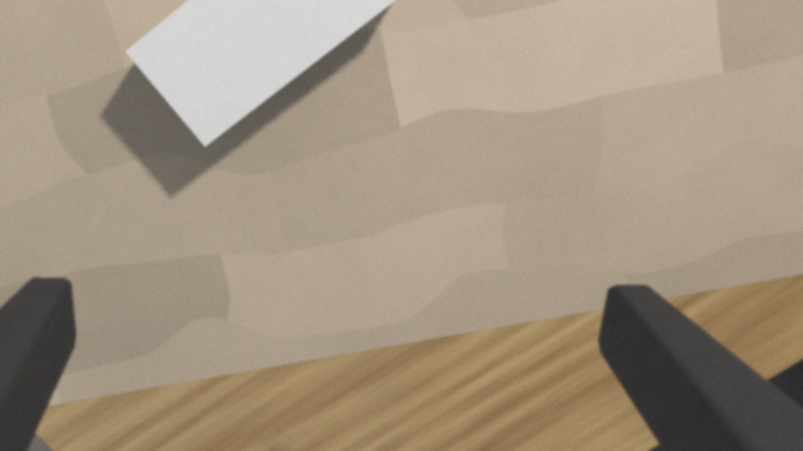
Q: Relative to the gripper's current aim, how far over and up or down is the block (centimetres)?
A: 1.2 centimetres to the left, 3.3 centimetres up
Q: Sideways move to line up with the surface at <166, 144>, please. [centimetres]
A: 5.3 centimetres to the left
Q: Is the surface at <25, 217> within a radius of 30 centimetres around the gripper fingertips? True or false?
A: true
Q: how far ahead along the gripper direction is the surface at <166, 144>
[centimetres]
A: approx. 14.4 centimetres
